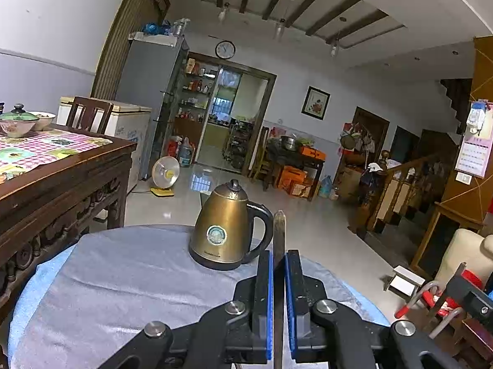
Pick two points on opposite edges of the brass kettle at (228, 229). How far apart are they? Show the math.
True size ≈ 22.2 cm
Edge pixels: (198, 262), (254, 202)
Size in pixels = √((254 - 198)² + (262 - 202)²) = 82 px
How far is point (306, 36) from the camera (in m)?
3.772
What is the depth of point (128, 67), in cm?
237.4
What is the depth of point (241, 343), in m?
0.068
